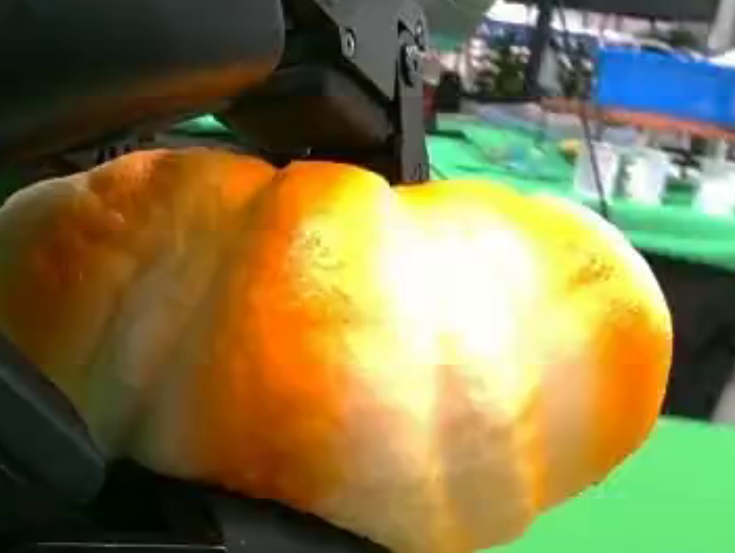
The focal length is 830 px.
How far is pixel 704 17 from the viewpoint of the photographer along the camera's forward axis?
2244mm

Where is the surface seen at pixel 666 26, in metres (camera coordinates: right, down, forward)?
(0.842, -0.710, 2.420)

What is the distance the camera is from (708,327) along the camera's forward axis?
3.303 ft

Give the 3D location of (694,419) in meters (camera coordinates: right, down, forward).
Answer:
(0.397, 0.177, 1.034)

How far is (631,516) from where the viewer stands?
1.384ft

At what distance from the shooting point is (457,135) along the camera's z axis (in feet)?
4.403

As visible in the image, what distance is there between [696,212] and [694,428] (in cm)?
50.6

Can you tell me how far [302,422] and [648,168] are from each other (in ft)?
3.248

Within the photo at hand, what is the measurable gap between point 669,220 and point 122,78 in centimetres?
98.3

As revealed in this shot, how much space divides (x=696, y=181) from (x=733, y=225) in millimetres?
95

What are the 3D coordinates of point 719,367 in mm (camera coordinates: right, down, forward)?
(420, 110, 1019)

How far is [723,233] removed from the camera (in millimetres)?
985

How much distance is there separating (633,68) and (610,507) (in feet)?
2.548

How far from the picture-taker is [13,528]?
0.252ft

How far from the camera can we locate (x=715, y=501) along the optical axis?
0.454 meters

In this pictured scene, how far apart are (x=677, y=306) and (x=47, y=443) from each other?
39.41 inches

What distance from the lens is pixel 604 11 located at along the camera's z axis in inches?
94.00

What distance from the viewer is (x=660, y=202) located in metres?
1.029
